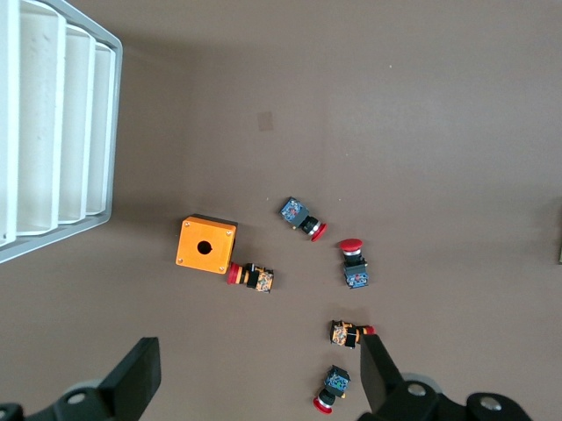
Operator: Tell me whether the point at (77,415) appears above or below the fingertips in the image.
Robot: below
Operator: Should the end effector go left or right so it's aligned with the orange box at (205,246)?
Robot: left
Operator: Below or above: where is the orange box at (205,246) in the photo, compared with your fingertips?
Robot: above
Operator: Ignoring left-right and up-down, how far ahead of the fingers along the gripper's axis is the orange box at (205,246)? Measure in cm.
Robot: 36.4
